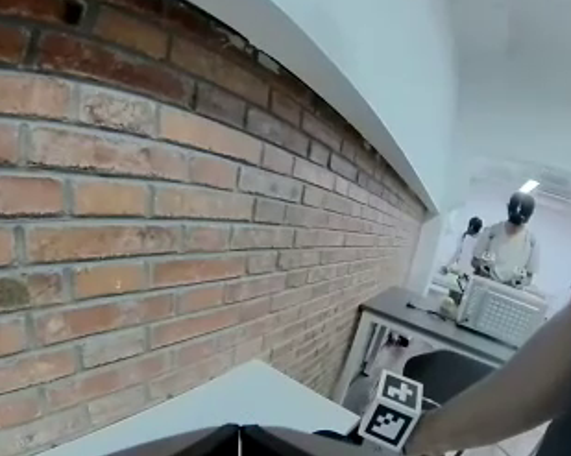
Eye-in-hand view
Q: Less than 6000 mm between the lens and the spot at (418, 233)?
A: yep
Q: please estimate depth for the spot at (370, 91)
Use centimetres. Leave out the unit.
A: 65.1
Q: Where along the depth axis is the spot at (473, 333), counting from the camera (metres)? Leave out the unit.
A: 1.333
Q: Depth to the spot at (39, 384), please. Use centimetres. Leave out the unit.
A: 25.1
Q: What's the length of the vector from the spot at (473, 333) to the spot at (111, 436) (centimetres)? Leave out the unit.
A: 166.8
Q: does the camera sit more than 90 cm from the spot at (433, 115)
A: yep
